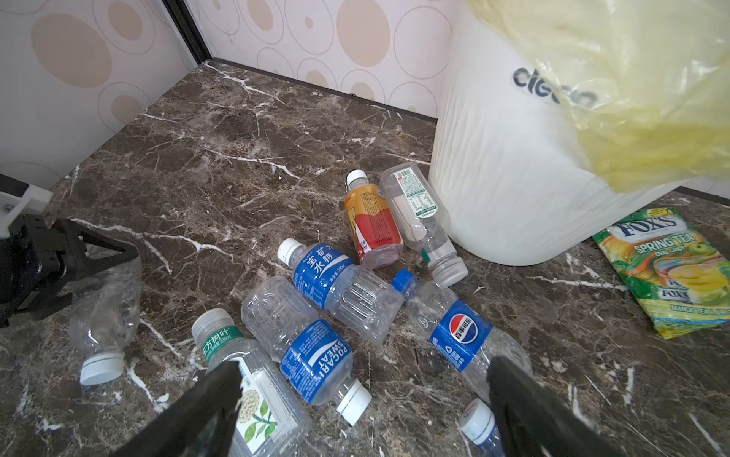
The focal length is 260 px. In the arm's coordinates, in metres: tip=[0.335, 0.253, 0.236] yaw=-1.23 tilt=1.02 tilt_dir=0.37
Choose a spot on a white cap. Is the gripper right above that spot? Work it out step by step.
White cap: pixel (353, 405)
Where the gripper would land: (371, 388)
Error right in the image ≈ -0.017 m
Error up in the image ≈ -0.014 m
Image right, in the arm's axes = (cos(yaw), sin(yaw)) = (cos(-1.23), sin(-1.23)) = (0.334, -0.942)
Image up, in the arm's axes = (-sin(yaw), cos(yaw)) = (0.942, 0.334)
Move = error right * image right + error up * image up = -0.017 * (0.334, -0.942) + (-0.014) * (0.942, 0.334) = (-0.019, 0.011) m
Goal = tip + move = (0.335, 0.253) + (-0.019, 0.011) = (0.316, 0.264) m
Length of the move = sqrt((-0.019)^2 + 0.011^2) = 0.022 m
Lined up (within 0.02 m)? 0.022 >= 0.02, so no
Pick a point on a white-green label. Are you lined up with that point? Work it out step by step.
White-green label: pixel (422, 202)
Where the gripper would land: (371, 388)
Error right in the image ≈ 0.069 m
Error up in the image ≈ 0.188 m
Image right, in the arm's axes = (cos(yaw), sin(yaw)) = (cos(-1.23), sin(-1.23)) = (0.334, -0.942)
Image up, in the arm's axes = (-sin(yaw), cos(yaw)) = (0.942, 0.334)
Move = error right * image right + error up * image up = 0.069 * (0.334, -0.942) + 0.188 * (0.942, 0.334) = (0.200, -0.002) m
Goal = tip + move = (0.335, 0.253) + (0.200, -0.002) = (0.535, 0.251) m
Length of the move = sqrt(0.200^2 + (-0.002)^2) = 0.200 m
Lined up (within 0.02 m)? 0.200 >= 0.02, so no
